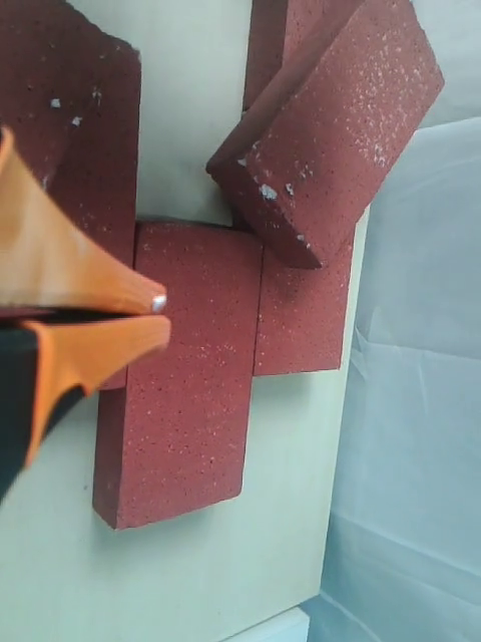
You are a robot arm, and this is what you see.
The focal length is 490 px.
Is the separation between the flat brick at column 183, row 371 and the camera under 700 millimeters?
Yep

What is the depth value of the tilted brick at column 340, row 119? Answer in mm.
Around 401 millimeters

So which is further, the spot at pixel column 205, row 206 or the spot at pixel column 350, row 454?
The spot at pixel column 350, row 454

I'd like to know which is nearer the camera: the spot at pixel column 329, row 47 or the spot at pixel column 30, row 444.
The spot at pixel column 30, row 444

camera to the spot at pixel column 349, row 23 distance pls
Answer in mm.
Around 394 millimeters

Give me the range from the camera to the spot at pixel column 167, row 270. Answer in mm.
Around 377 millimeters

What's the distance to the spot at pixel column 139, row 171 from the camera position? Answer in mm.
Around 406 millimeters

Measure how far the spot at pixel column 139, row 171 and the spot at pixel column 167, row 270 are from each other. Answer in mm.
Around 93 millimeters

